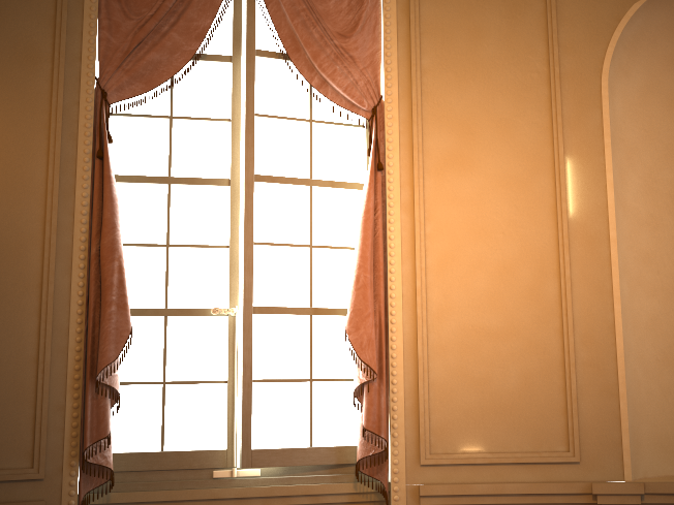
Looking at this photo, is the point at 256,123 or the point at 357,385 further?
the point at 256,123

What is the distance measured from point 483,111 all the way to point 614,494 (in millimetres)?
1823

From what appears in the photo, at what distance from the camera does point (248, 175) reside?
14.2 ft

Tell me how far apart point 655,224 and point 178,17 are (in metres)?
2.44

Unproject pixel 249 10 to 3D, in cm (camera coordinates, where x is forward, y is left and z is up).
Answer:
(446, 42, 117)

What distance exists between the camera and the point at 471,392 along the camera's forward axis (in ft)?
13.3

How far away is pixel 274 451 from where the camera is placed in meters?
4.14

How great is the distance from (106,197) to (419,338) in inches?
58.3

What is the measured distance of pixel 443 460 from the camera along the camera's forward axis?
4.02 m

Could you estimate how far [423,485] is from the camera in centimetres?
398

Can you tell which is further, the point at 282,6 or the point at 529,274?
the point at 282,6

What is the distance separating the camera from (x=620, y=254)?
406 cm

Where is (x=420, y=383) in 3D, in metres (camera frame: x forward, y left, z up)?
(4.08, -0.37, -0.59)

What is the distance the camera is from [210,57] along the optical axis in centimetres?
451

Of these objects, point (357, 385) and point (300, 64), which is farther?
point (300, 64)

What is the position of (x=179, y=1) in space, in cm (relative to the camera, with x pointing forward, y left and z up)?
(428, 72, 115)

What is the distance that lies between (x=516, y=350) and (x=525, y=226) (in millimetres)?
569

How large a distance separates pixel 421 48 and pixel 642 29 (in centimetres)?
106

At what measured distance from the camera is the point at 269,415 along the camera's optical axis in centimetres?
418

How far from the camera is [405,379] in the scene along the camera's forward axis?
13.5 feet

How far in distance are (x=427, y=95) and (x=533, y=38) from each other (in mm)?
574
